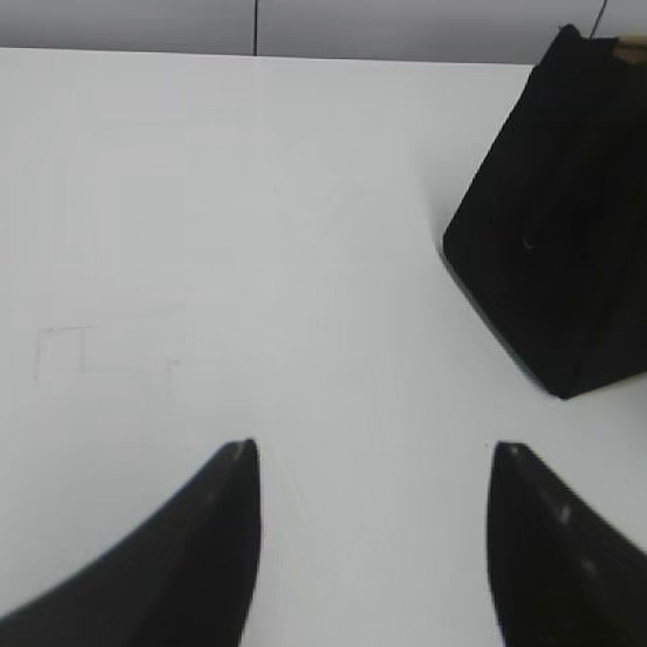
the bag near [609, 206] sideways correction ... right: 127 mm
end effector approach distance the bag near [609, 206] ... 258 mm
